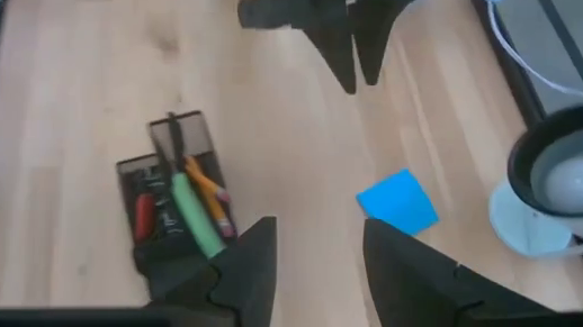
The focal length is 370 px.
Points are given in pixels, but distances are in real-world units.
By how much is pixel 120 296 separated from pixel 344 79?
12.40 inches

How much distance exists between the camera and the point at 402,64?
543mm

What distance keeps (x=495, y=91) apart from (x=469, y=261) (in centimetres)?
26.6

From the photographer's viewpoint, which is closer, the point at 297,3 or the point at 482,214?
the point at 297,3

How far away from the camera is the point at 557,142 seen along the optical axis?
365 millimetres

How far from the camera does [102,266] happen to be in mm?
384

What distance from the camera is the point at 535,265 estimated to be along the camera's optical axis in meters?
0.433

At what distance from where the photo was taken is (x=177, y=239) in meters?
0.389

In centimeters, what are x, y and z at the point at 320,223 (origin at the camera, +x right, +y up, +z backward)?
(3.4, -7.1, -42.9)

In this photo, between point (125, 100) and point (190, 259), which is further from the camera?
point (125, 100)

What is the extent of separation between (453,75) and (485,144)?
11.7 centimetres

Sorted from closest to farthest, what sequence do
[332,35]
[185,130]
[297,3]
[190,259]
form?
[297,3]
[332,35]
[185,130]
[190,259]

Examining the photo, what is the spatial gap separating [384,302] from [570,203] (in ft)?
1.064

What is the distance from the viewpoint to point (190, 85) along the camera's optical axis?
492 mm

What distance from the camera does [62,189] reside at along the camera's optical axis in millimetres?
416

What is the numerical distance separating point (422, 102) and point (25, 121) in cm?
52.2

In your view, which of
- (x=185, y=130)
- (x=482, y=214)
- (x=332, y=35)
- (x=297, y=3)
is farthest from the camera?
(x=482, y=214)

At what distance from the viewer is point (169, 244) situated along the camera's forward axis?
0.386m

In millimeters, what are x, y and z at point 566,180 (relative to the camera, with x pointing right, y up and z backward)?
(251, -16, -329)

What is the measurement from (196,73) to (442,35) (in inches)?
15.10

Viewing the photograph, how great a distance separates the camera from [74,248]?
38.9cm

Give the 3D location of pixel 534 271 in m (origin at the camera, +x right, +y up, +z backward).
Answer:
(0.292, -0.130, -0.429)

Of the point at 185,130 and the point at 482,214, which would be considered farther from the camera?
the point at 482,214
